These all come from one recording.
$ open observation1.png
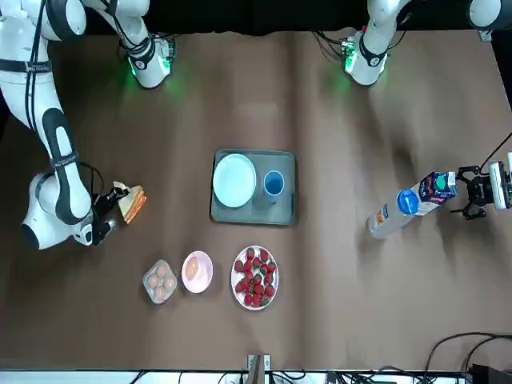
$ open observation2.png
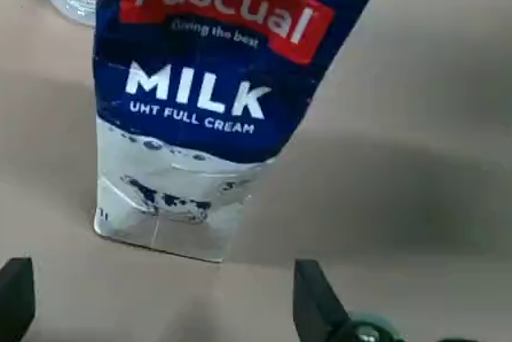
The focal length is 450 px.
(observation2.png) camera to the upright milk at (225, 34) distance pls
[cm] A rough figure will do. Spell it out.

thirteen centimetres

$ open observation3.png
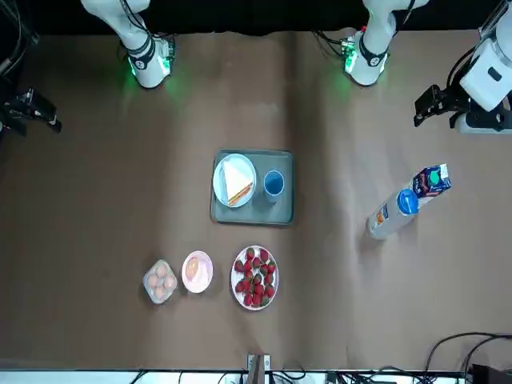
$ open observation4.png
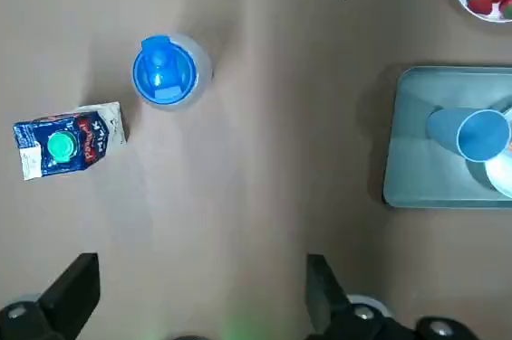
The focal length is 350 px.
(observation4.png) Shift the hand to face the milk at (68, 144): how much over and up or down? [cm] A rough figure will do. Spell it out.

left by eighteen centimetres; up by two centimetres

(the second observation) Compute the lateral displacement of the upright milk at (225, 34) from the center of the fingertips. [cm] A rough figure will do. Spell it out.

right by two centimetres

